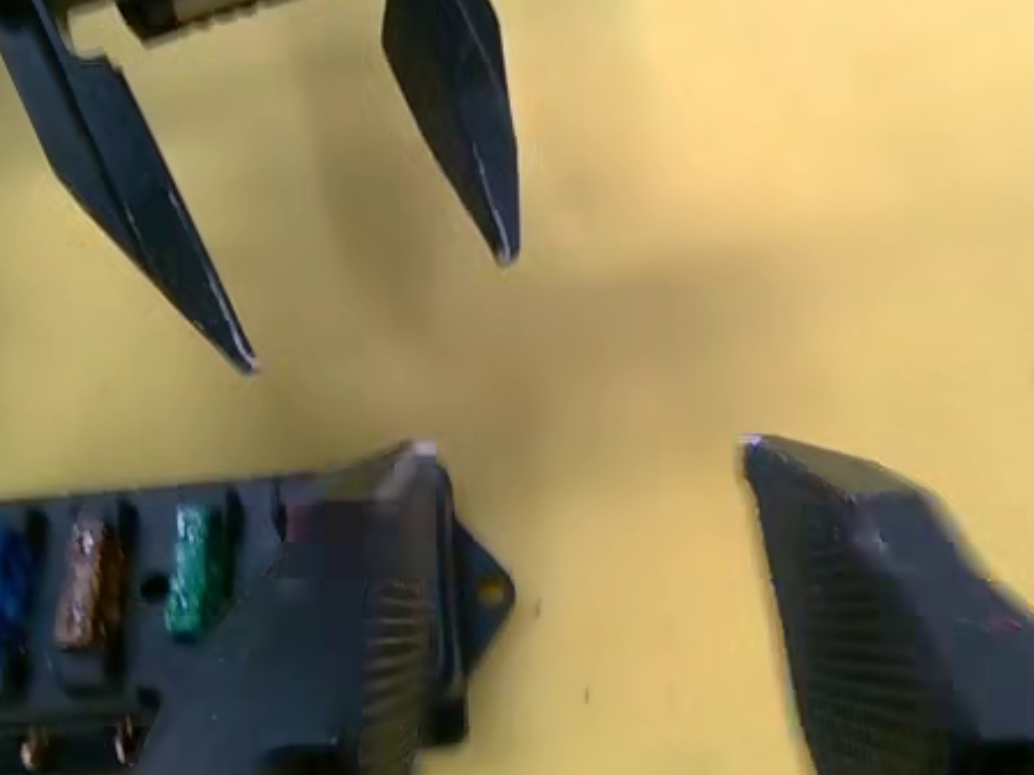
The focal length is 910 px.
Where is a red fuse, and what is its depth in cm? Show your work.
Pixel: (86, 623)
Edges: (85, 648), (95, 517)
Size in pixels = sqrt((95 - 85)**2 + (648 - 517)**2) = 131 px
Physical size ~ 2.2 cm
Distance = focal length * physical size / size in pixels = 910 * 2.2 / 131 = 15.3 cm
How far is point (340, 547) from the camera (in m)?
0.07
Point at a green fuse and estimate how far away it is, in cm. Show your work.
Pixel: (199, 557)
Edges: (192, 637), (207, 509)
Size in pixels = sqrt((207 - 192)**2 + (637 - 509)**2) = 129 px
Physical size ~ 2.1 cm
Distance = focal length * physical size / size in pixels = 910 * 2.1 / 129 = 14.8 cm
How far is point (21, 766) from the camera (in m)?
0.15
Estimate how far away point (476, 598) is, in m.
0.17
